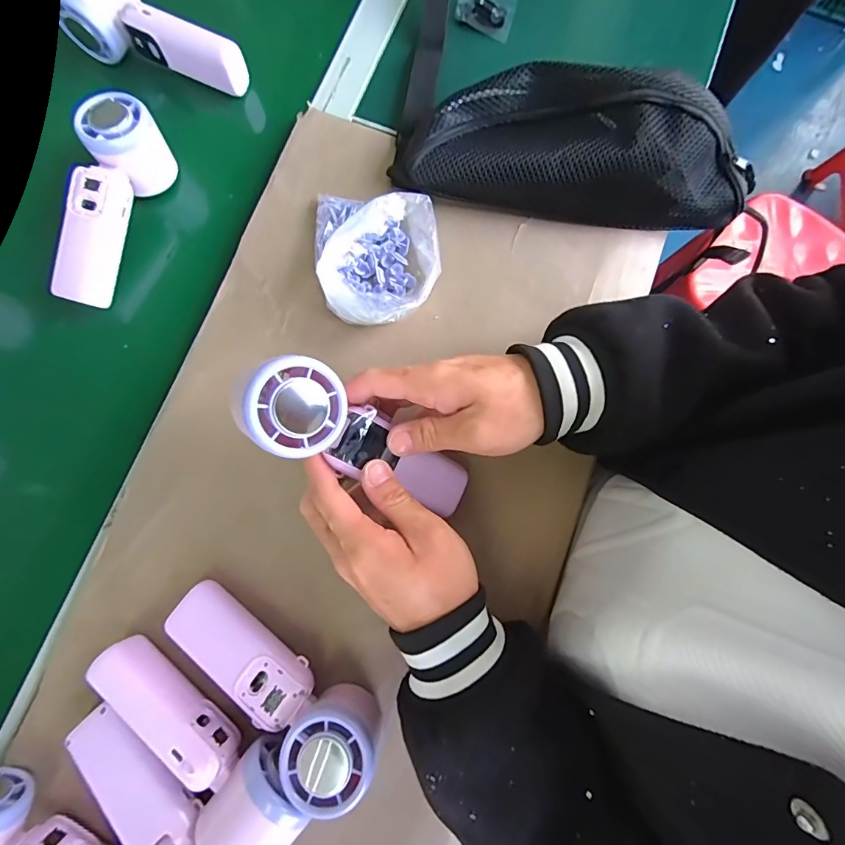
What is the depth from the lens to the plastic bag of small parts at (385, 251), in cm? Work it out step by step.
Edges: (377, 196), (377, 325)
True span across the line of sight ≈ 10.4 cm
Apparent span = 325 - 196 = 129 px
Focal length ≈ 450 px
Distance from the camera = focal length × true span / apparent span = 450 × 10.4 / 129 = 36.3 cm
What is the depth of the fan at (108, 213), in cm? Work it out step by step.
Edges: (129, 93), (98, 309)
True span across the line of sight ≈ 17.8 cm
Apparent span = √((129 - 98)² + (309 - 93)²) = 218 px
Distance from the camera = focal length × true span / apparent span = 450 × 17.8 / 218 = 36.7 cm
